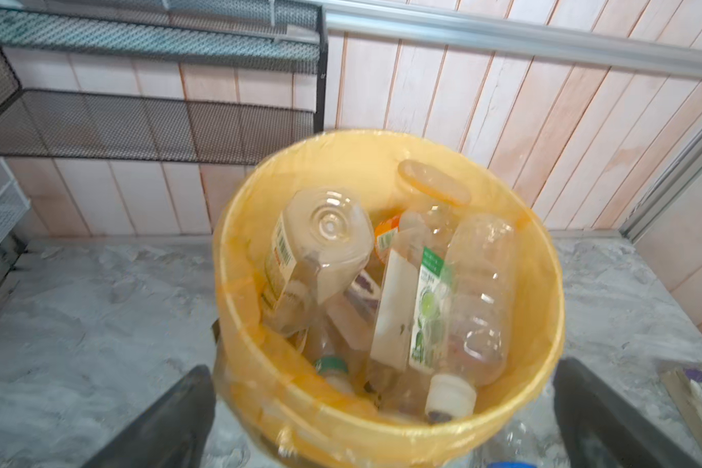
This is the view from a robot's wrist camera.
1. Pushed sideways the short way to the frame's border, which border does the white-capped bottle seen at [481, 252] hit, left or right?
right
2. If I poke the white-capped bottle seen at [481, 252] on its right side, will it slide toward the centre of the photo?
yes
